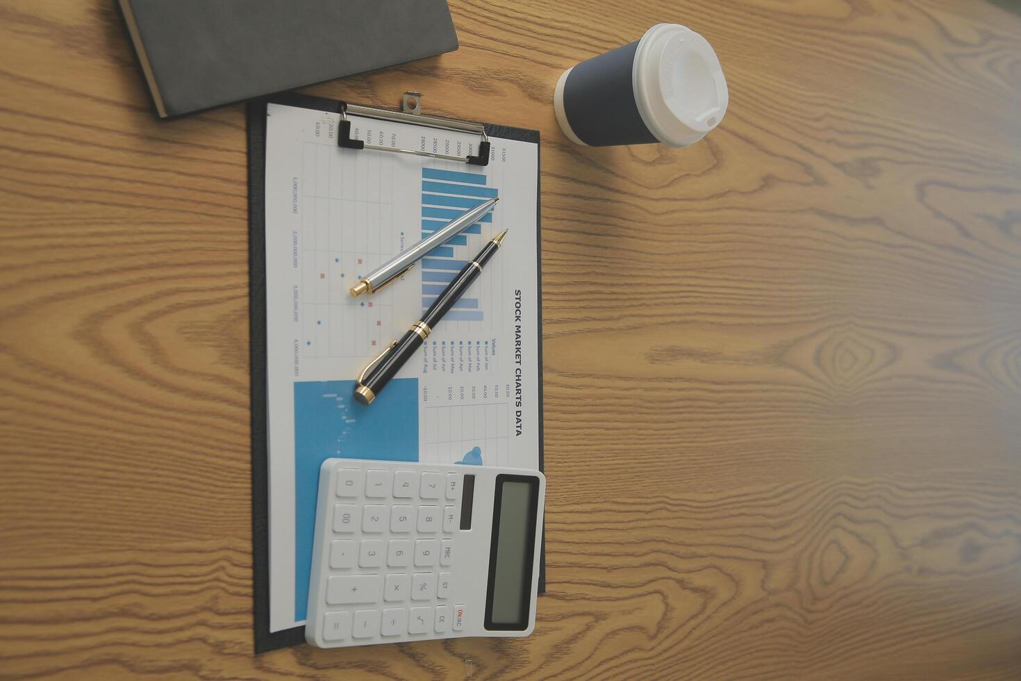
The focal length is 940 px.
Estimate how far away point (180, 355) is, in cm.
49.1
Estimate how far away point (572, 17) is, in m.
0.611
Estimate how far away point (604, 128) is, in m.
0.583
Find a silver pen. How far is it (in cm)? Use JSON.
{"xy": [419, 250], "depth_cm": 54.0}
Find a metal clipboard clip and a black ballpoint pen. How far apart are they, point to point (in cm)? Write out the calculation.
Metal clipboard clip: pixel (416, 119), depth ≈ 55.1 cm
Black ballpoint pen: pixel (419, 328), depth ≈ 53.8 cm
Difference across the image ≈ 12.2 cm
Depth difference = 55.1 - 53.8 = 1.3 cm
Straight-line distance = √(difference across the image² + depth difference²) = √(12.2² + 1.3²) = 12.3 cm
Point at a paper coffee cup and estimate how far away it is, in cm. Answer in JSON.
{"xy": [645, 91], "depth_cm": 54.6}
